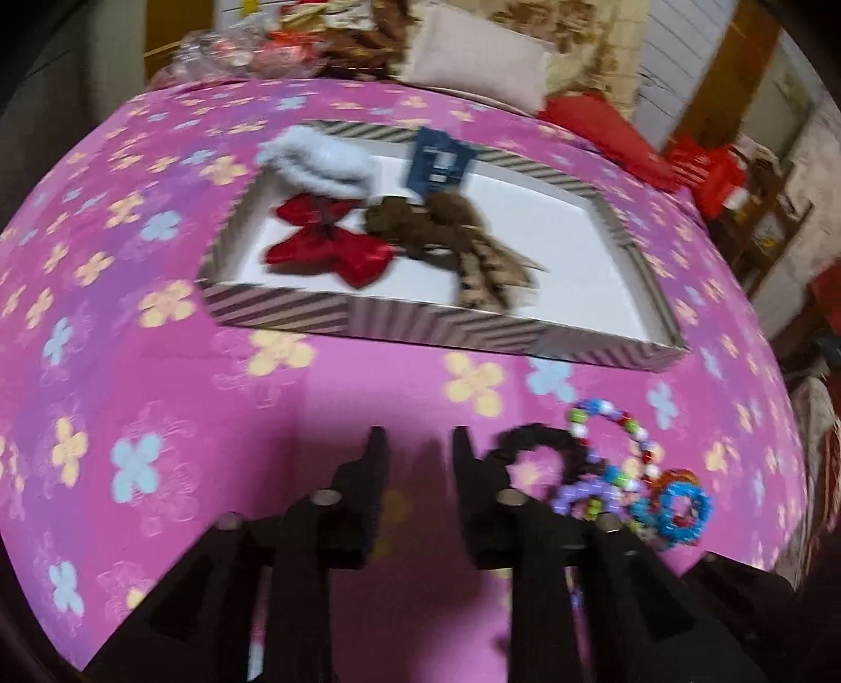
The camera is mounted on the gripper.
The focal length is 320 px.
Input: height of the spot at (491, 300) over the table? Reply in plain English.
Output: Relative to the table, the height of the spot at (491, 300) is 2.7 cm.
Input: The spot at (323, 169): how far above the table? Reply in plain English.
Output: Relative to the table, the height of the spot at (323, 169) is 3.7 cm.
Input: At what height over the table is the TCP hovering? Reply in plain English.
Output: To bring its tips level with the table, the hand must descend 2.3 cm.
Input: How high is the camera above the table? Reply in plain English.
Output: The lens's height over the table is 15.0 cm.
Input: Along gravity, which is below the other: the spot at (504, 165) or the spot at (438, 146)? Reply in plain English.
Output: Of the spot at (504, 165) and the spot at (438, 146), the spot at (504, 165) is lower.
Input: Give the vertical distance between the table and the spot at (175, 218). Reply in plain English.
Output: Relative to the table, the height of the spot at (175, 218) is 0.0 cm.
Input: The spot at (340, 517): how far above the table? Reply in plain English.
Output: The spot at (340, 517) is 6.5 cm above the table.
